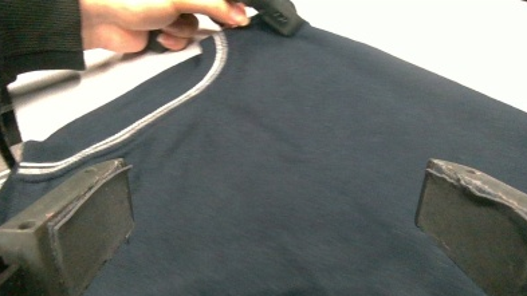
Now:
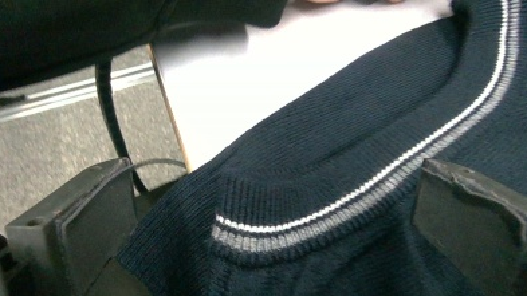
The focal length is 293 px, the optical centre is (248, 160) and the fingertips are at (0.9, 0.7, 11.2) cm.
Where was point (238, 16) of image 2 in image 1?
[53, 64]
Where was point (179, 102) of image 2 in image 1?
[26, 124]
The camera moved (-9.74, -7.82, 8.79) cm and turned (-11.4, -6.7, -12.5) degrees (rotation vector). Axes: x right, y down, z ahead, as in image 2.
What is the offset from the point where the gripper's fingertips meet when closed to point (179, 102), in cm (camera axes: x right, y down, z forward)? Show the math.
Match in image 1: (26, 124)
Lens distortion: small
Corrected for the turn = (26, 124) rotated by (11.4, 6.7, 12.5) degrees = (83, 24)
Parallax in x = 83 - 179 = -96 px
Pixels from centre = 83 - 248 = -165 px
Depth = (focal length × move right - pixels from centre × move ahead) / parallax = (293 × (-9.74) - (-165) × 8.79) / (-96) = (-2853.82 - (-1450.35)) / (-96) = -1403.47 / (-96) = 14.6 cm
Right of the camera = (x - centre x) × depth / focal length = (179 - 248) × 14.6 / 293 = -3.4 cm
Down from the camera = (y - centre y) × depth / focal length = (102 - 160) × 14.6 / 293 = -2.9 cm
Offset = (right, down, depth) - fingertips = (-3.4, -2.9, 14.6) - (0.9, 0.7, 11.2) = (-4.3, -3.6, 3.4) cm
If I closed now, would that point be between the fingertips? no
